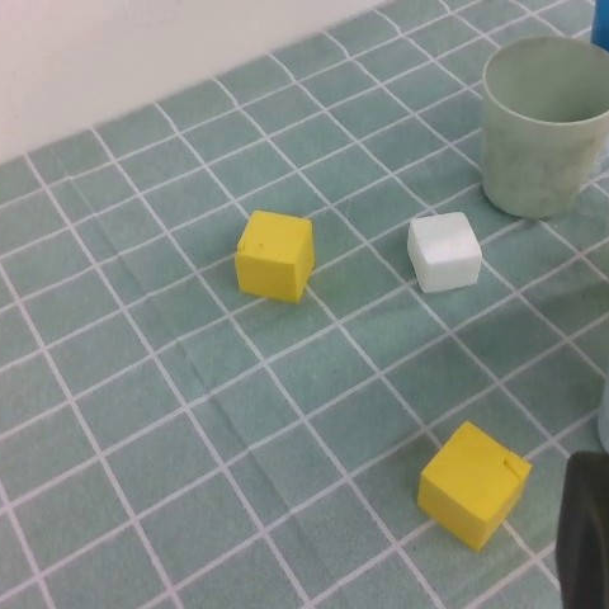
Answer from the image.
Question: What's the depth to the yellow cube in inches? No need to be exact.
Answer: about 13 inches

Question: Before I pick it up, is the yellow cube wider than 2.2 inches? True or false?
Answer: false

